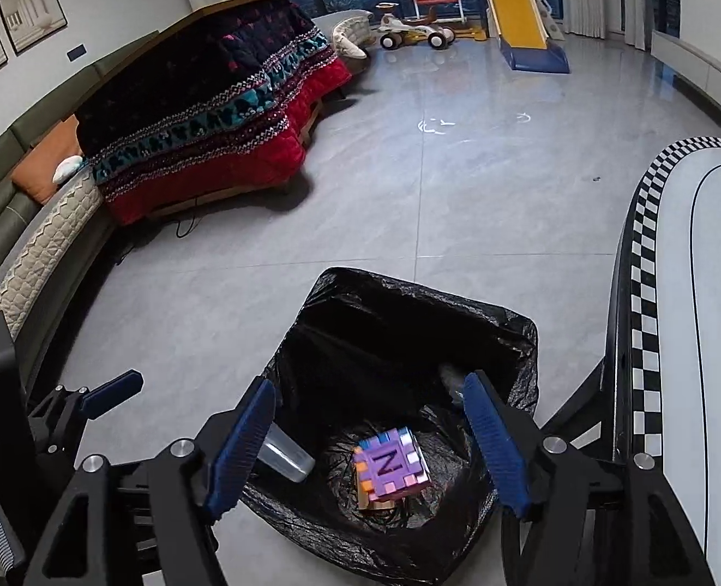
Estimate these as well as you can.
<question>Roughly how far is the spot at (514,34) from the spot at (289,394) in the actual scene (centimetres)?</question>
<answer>approximately 244.1 centimetres</answer>
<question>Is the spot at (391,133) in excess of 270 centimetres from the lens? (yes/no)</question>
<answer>no</answer>
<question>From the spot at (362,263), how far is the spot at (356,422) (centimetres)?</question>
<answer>approximately 39.3 centimetres</answer>
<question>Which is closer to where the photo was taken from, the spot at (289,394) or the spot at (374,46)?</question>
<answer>the spot at (289,394)</answer>
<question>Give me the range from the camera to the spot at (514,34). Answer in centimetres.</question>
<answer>approximately 155.8 centimetres</answer>
